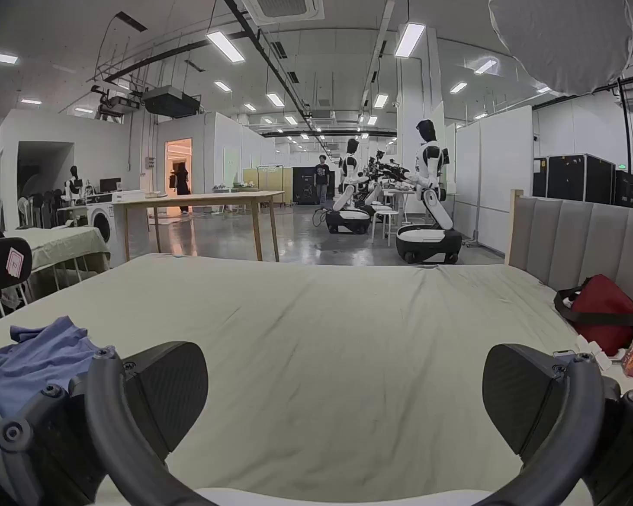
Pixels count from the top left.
How far back from the lens is point x=181, y=293 (feet)? Roughly is fine. Leave out the unit. 3
From the camera, how far is point x=348, y=154 (feet)? Roughly is fine. Leave out the unit. 12
How far does point x=291, y=79 lie from the point of view of this shot (feet)? Roughly is fine. Leave out the unit. 23
Which is nearer to us in this shot, point x=479, y=200 or point x=239, y=209? point x=479, y=200
need distance point x=348, y=154 to point x=239, y=209
(Unit: feet) Roughly is fine. Leave out the unit. 14
How far apart, point to point, are point x=407, y=136 and point x=479, y=200 (feet)? Roughly is fine. Leave out the unit. 10
Please tell me the depth of point x=412, y=155 as seen from the camera. (Unit: feet) Roughly is fine. Leave out the unit. 17
Estimate the real-world distance between point x=291, y=79 and point x=412, y=155. (Unit: feet) Roughly is fine. Leave out the unit. 17
